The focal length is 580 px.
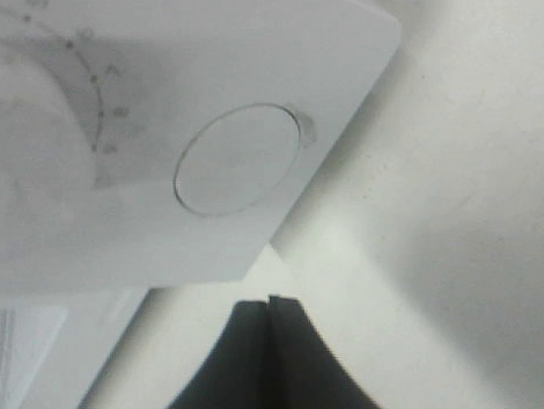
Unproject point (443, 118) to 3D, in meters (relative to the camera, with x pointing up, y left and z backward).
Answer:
(0.023, -0.047, -0.158)

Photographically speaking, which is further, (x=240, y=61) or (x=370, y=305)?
(x=370, y=305)

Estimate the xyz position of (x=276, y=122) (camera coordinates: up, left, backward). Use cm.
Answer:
(2.1, -0.1, -14.3)

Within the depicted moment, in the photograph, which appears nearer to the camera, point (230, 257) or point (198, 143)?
point (198, 143)

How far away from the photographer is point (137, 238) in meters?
0.147

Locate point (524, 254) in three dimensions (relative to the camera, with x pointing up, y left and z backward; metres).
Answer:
(-0.012, -0.060, -0.140)

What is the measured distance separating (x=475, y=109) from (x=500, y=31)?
0.066ft

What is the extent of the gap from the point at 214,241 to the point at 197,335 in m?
0.074

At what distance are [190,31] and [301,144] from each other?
0.170 feet

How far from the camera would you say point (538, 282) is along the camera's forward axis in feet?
0.452

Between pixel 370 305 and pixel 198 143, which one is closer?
pixel 198 143

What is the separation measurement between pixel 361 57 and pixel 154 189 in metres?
0.061

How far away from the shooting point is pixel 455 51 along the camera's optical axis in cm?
15.6

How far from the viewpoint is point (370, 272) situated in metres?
0.171

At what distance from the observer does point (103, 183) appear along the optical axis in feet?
0.418

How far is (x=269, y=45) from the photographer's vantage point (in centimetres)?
12.6

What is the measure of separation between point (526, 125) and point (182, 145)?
8.3 cm

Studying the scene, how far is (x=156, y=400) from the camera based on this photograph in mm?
242

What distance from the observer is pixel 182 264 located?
0.166 meters

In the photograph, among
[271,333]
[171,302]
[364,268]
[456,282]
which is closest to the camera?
[271,333]

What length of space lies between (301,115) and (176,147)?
35mm

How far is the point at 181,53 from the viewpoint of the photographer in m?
0.115

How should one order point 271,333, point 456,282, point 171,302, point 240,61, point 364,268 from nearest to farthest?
1. point 271,333
2. point 240,61
3. point 456,282
4. point 364,268
5. point 171,302
